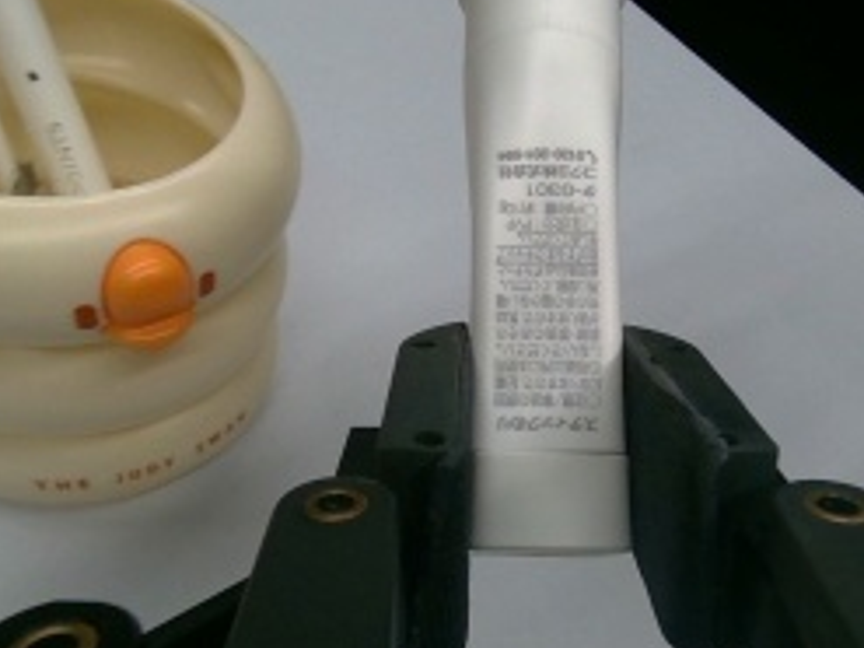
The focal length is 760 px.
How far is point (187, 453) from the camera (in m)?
0.193
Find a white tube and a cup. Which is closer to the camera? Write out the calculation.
White tube: at (550, 229), depth ≈ 9.1 cm
Cup: at (12, 229), depth ≈ 12.6 cm
Depths: 9.1 < 12.6
Closer to the camera: white tube
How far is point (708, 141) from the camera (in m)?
0.404
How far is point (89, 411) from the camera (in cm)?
15.8
